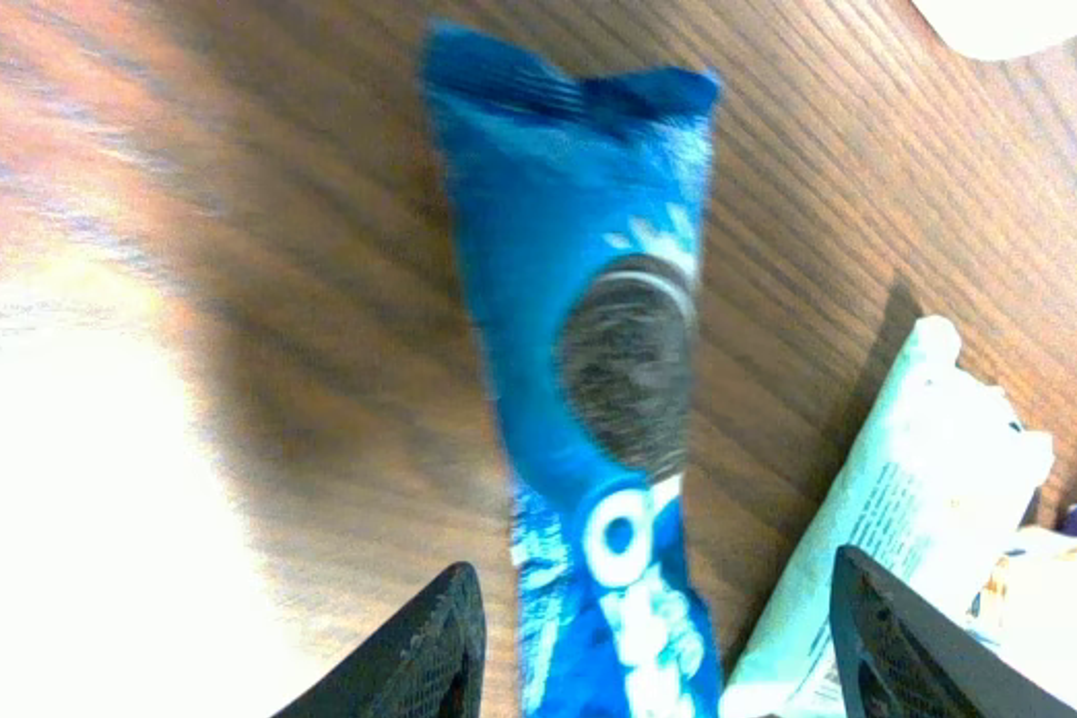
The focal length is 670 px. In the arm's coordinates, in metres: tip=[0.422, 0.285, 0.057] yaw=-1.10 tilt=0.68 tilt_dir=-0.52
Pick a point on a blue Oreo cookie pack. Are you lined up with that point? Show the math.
Blue Oreo cookie pack: at (603, 393)
Where the gripper would land if lowered vertically: (480, 507)
Offset right in the image ≈ 0.009 m
Offset up in the image ≈ 0.028 m
Image right, in the arm's axes = (cos(yaw), sin(yaw)) = (cos(-1.10), sin(-1.10)) = (0.454, -0.891)
Image up, in the arm's axes = (-sin(yaw), cos(yaw)) = (0.891, 0.454)
Move = offset right × image right + offset up × image up = 0.009 × (0.454, -0.891) + 0.028 × (0.891, 0.454) = (0.029, 0.005) m
Goal = tip + move = (0.422, 0.285) + (0.029, 0.005) = (0.451, 0.290) m
Distance to move = √(0.029² + 0.005²) = 0.029 m
Lined up (within 0.02 m)? 0.029 ≥ 0.02, so no
